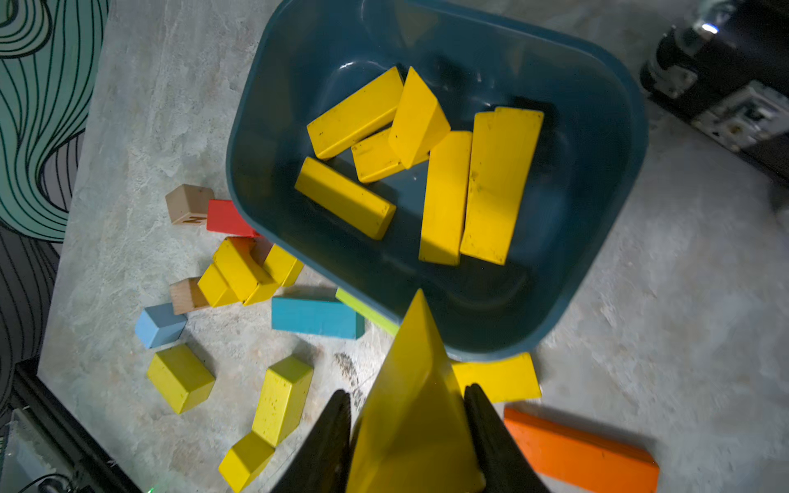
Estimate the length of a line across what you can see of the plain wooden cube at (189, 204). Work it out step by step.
Real size ≈ 3.6 cm
Edges: (189, 185), (189, 224)
Size in the image = 224 - 185 = 39 px
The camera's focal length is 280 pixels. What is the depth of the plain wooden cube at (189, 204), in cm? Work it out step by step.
Distance from the camera = focal length * real size / size in the image = 280 * 3.6 / 39 = 25.8 cm
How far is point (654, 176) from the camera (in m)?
0.175
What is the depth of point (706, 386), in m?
0.169
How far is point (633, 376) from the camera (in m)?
0.180
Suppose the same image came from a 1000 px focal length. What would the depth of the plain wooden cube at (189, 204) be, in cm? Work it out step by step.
Distance from the camera = focal length * real size / size in the image = 1000 * 3.6 / 39 = 92.3 cm
